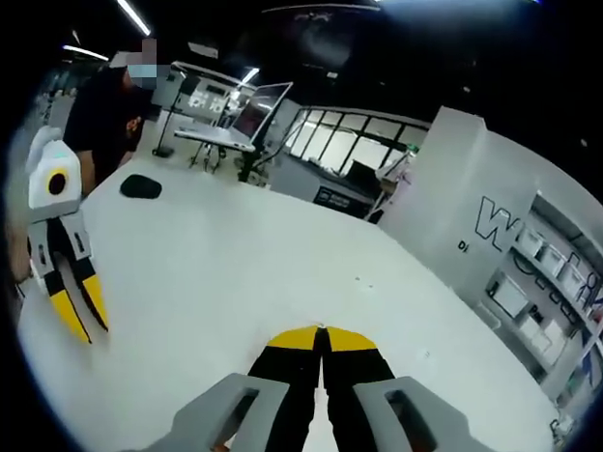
(1) Need to know the nearer one: point (285,185) or point (412,341).
Solution: Point (412,341) is closer to the camera.
(2) What depth does the camera see point (367,324) at? A rough figure will do.
Solution: Looks like 0.3 metres.
(3) Estimate how far from the lens point (292,190) is. A rough figure will do.
Solution: Roughly 2.5 metres.
(4) need distance point (408,232) to point (367,324)
A rough figure will do.
Solution: Somewhere around 2.4 metres.
(5) Point (391,131) closer than point (425,173)?
Solution: no
(6) How much is the distance from point (391,131) to point (412,341)? A rough figure will do.
Solution: Somewhere around 3.9 metres.
